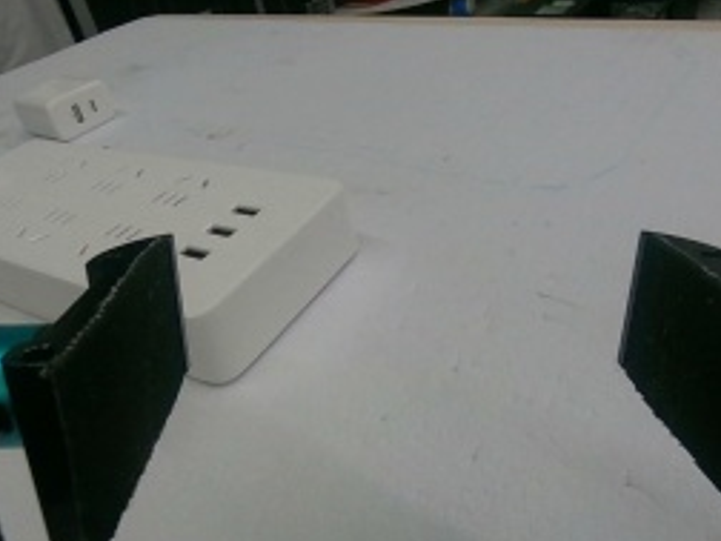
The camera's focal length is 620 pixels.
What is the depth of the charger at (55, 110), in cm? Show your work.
Physical size ≈ 6.5 cm
Endpoints: (15, 110), (115, 110)
Size in pixels = 115 − 15 = 100 px
Depth = focal length × physical size / size in pixels = 620 × 6.5 / 100 = 40.3 cm
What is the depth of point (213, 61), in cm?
50.7
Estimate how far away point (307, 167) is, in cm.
31.8
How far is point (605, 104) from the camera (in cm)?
31.0
